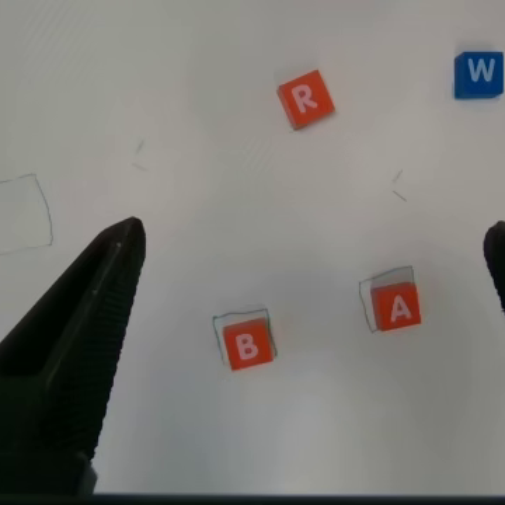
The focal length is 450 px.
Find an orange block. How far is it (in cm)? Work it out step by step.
Position in the image: (394, 296)
Edges: (393, 285), (400, 327)
Size in the image = √((400 − 393)² + (327 − 285)²) = 43 px
Actual size ≈ 3.0 cm
Depth = focal length × actual size ÷ size in the image = 450 × 3.0 ÷ 43 = 31.4 cm
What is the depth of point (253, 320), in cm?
32.3
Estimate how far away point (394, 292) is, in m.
0.322
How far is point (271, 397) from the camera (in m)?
0.333
